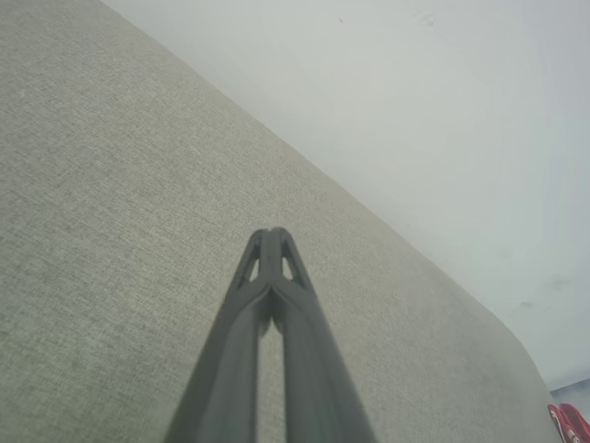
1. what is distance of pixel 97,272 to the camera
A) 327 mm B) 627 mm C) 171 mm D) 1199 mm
C
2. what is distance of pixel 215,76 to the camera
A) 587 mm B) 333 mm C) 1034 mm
A
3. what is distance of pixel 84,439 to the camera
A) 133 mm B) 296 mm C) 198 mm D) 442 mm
A
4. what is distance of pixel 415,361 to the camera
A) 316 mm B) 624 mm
A
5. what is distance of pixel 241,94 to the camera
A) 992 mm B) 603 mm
B
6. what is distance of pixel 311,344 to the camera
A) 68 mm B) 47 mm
A
